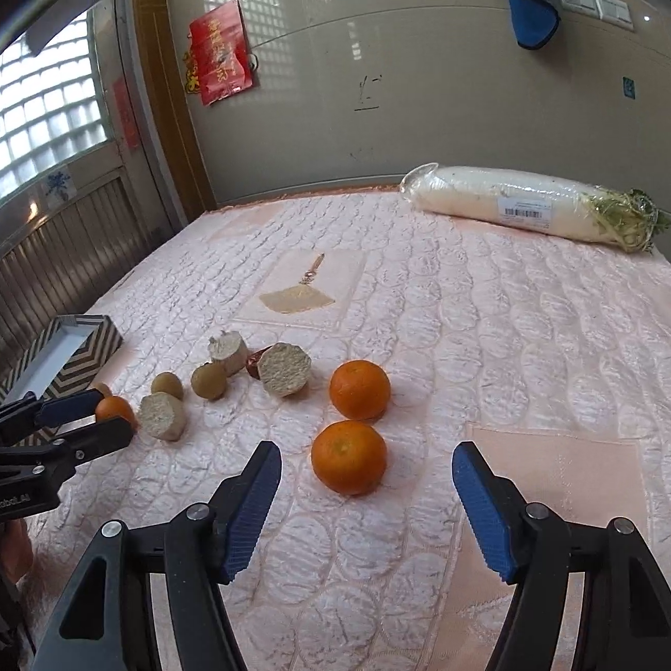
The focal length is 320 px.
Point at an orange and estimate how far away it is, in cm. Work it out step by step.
Position in the image: (349, 455)
Endpoints: (310, 457), (386, 457)
Size in the image = 386 - 310 = 76 px
True size: about 3.3 cm
Depth = focal length * true size / size in the image = 320 * 3.3 / 76 = 13.9 cm
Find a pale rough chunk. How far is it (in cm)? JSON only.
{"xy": [162, 418], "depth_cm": 16.9}
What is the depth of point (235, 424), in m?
0.180
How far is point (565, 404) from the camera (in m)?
0.151
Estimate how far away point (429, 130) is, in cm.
49.5
